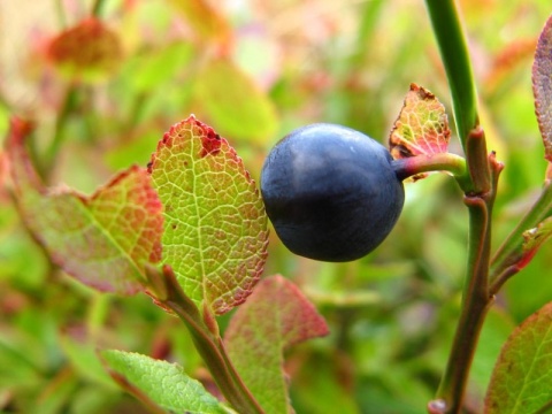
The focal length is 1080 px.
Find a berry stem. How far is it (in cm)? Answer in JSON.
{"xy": [430, 165], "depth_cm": 6.0}
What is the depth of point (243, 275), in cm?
6.4
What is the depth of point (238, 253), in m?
0.063
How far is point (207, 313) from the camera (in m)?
0.062
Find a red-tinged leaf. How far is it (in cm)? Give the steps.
Pixel: (209, 215)
Opposite edges: (186, 121), (230, 307)
Size in pixels = √((230 − 186)² + (307 − 121)²) = 191 px
Actual size ≈ 1.1 cm
Distance = focal length × actual size ÷ size in pixels = 1080 × 1.1 ÷ 191 = 6.2 cm
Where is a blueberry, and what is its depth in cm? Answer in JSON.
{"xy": [331, 192], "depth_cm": 5.8}
